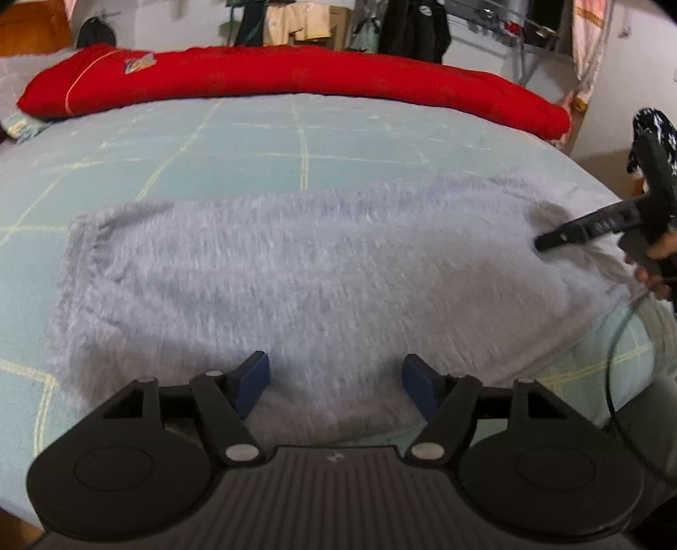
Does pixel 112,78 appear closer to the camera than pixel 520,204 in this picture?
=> no
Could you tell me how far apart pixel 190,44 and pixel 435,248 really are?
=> The Euclidean distance from pixel 190,44 to pixel 435,248 measures 103.7 in.
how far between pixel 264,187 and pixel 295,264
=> The vector from pixel 264,187 to pixel 295,264 has a length of 4.8 in.
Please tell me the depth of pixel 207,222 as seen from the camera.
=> Pixel 207,222 appears at a camera distance of 8.0 in.
